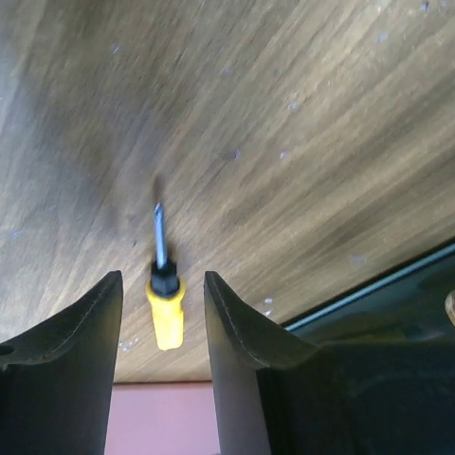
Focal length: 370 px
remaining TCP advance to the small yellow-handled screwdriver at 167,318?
Roughly 0.9 cm
